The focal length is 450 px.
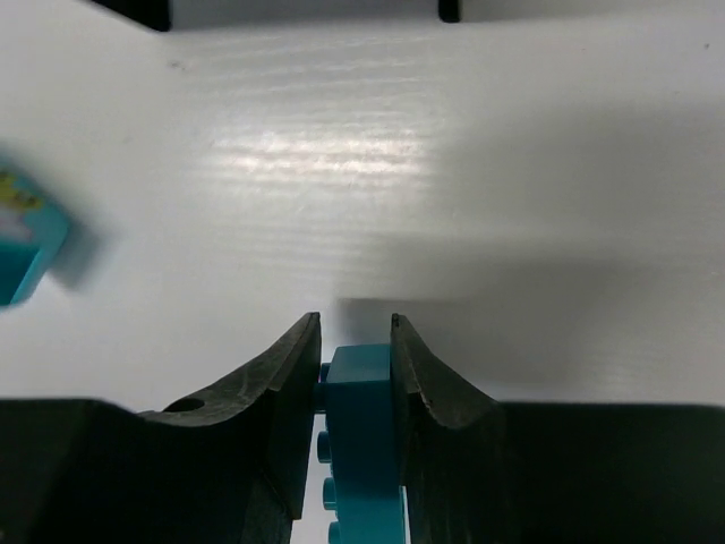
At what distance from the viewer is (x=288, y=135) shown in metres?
0.156

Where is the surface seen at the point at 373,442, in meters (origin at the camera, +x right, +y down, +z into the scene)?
(0.000, 0.049, 0.126)

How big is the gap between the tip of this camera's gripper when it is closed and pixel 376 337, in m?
0.019

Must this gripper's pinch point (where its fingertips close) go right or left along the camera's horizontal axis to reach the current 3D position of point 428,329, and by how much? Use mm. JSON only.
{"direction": "right", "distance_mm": 26}

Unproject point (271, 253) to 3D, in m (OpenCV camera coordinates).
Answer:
(-0.038, -0.006, 0.167)

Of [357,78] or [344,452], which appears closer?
[344,452]

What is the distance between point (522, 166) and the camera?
0.471ft

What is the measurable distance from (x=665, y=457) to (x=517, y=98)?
130 mm

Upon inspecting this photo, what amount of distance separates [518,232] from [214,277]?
0.374 ft

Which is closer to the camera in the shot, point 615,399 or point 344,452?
point 344,452

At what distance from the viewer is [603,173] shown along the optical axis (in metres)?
0.140

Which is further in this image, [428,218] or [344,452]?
[428,218]

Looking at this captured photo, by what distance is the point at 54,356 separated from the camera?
196 mm

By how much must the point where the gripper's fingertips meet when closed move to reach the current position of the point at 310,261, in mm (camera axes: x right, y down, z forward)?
(-17, -22, 15)

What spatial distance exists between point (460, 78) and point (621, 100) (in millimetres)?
49

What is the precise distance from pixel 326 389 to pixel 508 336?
0.069 metres

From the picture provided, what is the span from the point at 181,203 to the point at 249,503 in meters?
0.132

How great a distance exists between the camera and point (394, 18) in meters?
0.142

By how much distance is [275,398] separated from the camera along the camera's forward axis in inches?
3.22

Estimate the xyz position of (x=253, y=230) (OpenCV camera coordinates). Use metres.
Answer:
(-0.045, -0.014, 0.166)

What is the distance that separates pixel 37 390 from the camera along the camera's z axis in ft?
0.663

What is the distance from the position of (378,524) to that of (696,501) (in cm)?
11.9

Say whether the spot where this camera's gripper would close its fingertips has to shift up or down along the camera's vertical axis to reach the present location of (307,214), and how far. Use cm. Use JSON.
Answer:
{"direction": "up", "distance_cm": 3.9}

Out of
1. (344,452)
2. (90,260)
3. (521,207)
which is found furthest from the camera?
(90,260)

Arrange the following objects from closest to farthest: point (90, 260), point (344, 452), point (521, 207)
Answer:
point (344, 452)
point (521, 207)
point (90, 260)

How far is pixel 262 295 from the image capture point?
17.1 cm

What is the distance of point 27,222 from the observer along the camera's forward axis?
15.8 centimetres
